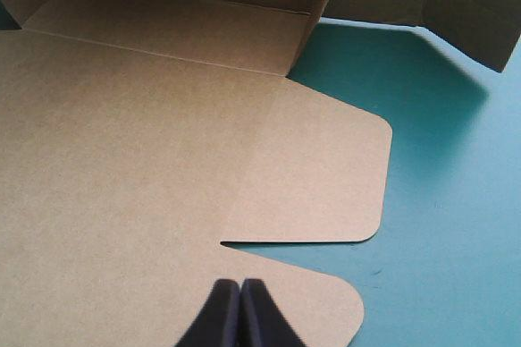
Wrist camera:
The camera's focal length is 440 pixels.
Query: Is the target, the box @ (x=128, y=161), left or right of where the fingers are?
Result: left
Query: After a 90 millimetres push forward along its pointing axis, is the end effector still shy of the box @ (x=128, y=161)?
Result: yep
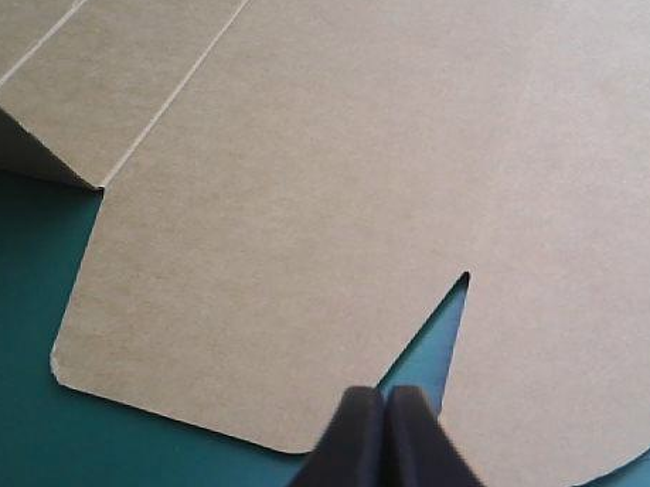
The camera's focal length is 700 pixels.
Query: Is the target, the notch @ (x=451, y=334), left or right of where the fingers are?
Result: right
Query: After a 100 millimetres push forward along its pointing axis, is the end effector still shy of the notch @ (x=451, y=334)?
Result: yep
